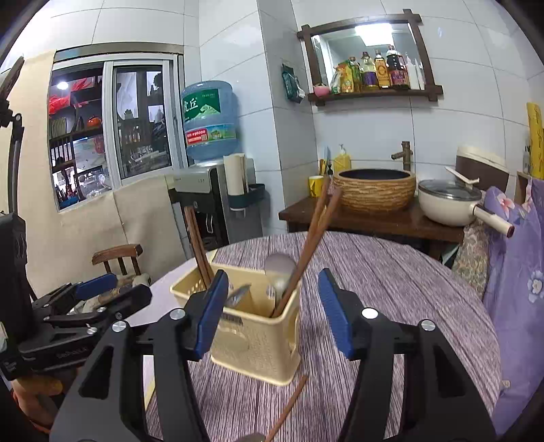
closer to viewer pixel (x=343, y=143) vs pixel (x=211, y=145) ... pixel (x=211, y=145)
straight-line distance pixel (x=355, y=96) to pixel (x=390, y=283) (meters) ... 0.954
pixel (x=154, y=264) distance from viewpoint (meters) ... 0.946
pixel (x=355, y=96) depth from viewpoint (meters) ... 0.895
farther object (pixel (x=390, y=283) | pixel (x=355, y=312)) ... pixel (x=390, y=283)
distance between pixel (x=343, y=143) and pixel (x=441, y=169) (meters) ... 0.576
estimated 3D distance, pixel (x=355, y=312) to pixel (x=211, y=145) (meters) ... 0.920
